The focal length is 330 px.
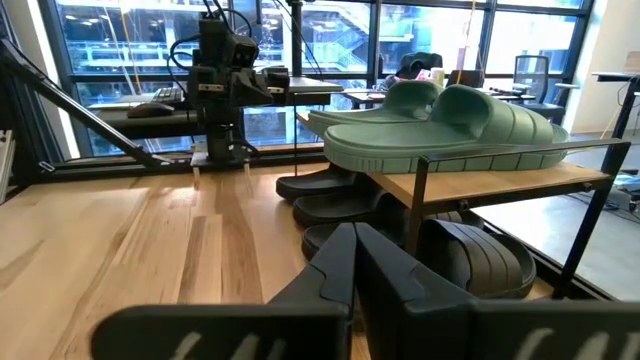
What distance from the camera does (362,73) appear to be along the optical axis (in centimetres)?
377.3

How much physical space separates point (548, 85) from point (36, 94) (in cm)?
512.3

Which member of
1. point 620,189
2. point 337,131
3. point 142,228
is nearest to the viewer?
point 337,131

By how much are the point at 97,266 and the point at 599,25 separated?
5962 mm

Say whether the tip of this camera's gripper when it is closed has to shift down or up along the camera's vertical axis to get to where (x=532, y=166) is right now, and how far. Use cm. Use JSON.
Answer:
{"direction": "up", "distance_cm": 3.2}

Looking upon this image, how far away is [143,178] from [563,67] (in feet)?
18.541

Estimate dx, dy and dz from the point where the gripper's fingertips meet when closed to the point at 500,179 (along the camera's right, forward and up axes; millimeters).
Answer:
(141, 176, 20)

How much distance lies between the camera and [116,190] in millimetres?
606

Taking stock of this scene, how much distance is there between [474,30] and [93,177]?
453.3 centimetres

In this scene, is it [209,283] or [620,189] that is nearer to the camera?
[209,283]

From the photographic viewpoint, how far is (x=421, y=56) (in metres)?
3.454

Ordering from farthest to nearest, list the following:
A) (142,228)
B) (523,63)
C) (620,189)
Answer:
(523,63) → (620,189) → (142,228)

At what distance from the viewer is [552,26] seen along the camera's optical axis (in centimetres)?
434.3

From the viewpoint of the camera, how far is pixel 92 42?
3063 millimetres

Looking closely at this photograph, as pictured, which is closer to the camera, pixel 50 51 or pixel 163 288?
pixel 163 288

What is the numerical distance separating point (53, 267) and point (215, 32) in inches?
16.99

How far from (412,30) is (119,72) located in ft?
10.541

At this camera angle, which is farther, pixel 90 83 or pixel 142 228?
pixel 90 83

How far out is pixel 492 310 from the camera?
0.035 meters

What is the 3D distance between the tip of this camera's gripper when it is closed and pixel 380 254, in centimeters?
2.9

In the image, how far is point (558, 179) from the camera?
285mm

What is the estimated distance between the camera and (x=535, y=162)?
309 millimetres

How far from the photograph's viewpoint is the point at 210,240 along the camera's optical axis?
0.455 meters

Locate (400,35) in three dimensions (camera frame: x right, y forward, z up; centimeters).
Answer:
(85.3, 380.2, 170.8)

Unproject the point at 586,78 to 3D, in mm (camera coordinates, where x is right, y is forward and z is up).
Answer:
(3524, 4388, 1397)

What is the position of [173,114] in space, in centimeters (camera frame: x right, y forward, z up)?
(-48.6, 101.8, 20.9)

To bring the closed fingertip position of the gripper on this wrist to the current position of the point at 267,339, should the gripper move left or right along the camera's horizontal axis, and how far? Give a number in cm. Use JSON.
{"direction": "left", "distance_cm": 1.7}
